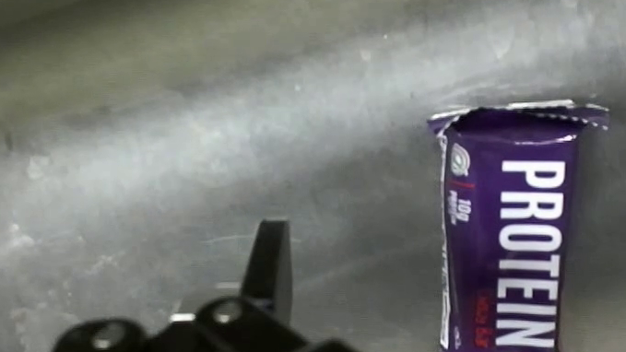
In this picture, how far from the camera is the spot at pixel (x=294, y=182)? No need to be exact. Answer in a sentence.
I'd estimate 22 centimetres.
depth from camera for the spot at pixel (x=258, y=99)
No need to be exact. Tell me briefly.
Close to 21 centimetres.
Tell me the distance between the camera and the spot at pixel (x=46, y=163). No need to be exact. Answer in a sentence.
It's about 23 centimetres away.
